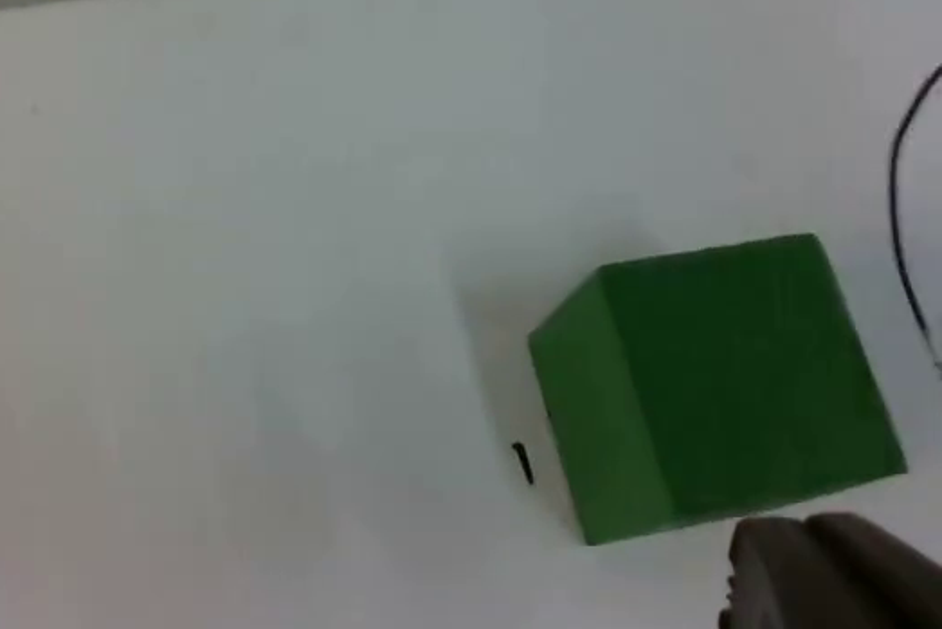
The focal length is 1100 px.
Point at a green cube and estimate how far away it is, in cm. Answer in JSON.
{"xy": [708, 381], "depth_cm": 21.0}
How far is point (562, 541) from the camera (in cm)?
24.9
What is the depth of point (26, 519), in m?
0.235
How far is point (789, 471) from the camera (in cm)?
20.6
